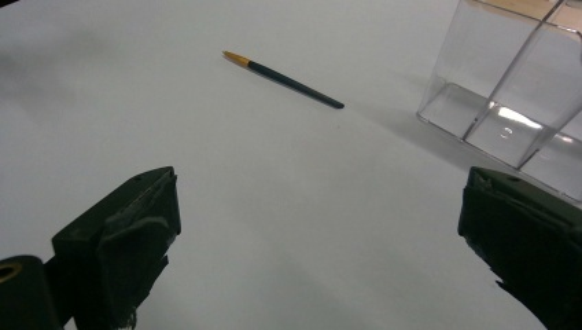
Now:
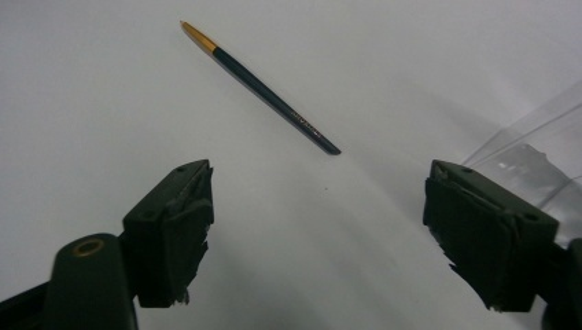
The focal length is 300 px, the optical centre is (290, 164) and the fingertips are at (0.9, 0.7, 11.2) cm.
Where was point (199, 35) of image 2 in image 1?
[236, 56]
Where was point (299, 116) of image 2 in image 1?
[312, 89]
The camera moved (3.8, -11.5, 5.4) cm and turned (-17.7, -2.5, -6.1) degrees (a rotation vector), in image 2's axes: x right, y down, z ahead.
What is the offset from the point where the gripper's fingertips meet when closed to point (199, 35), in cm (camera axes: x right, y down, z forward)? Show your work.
Same point in image 1: (236, 56)
Lens distortion: small
With the camera's turn undone = (236, 56) rotated by (17.7, 2.5, 6.1) degrees = (260, -71)
Disparity in y = -71 - 35 = -106 px
Pixels from centre = -71 - 164 = -235 px
Depth = (focal length * move down - pixels from centre * move ahead) / disparity = (300 * (-11.5) - (-235) * 5.4) / (-106) = (-3450 - (-1269)) / (-106) = -2181 / (-106) = 20.6 cm
Right of the camera ~ -6.3 cm
Down from the camera ~ -9.0 cm
From the fingertips = (right, down, depth) - fingertips = (-6.3, -9.0, 20.6) - (0.9, 0.7, 11.2) = (-7.2, -9.7, 9.4) cm
Is that point where the fingertips would close? no
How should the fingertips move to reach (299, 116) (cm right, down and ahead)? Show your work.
Same point in image 1: (312, 89)
Lens distortion: small
With the camera's turn undone = (312, 89) rotated by (17.7, 2.5, 6.1) degrees = (344, -18)
Disparity in y = -18 - 116 = -134 px
Pixels from centre = -18 - 164 = -182 px
Depth = (focal length * move down - pixels from centre * move ahead) / disparity = (300 * (-11.5) - (-182) * 5.4) / (-134) = (-3450 - (-982.8)) / (-134) = -2467.2 / (-134) = 18.4 cm
Right of the camera = (x - centre x) * depth / focal length = (299 - 290) * 18.4 / 300 = 0.6 cm
Down from the camera = (y - centre y) * depth / focal length = (116 - 164) * 18.4 / 300 = -2.9 cm
From the fingertips = (right, down, depth) - fingertips = (0.6, -2.9, 18.4) - (0.9, 0.7, 11.2) = (-0.3, -3.6, 7.2) cm
Is that point where the fingertips would close? no
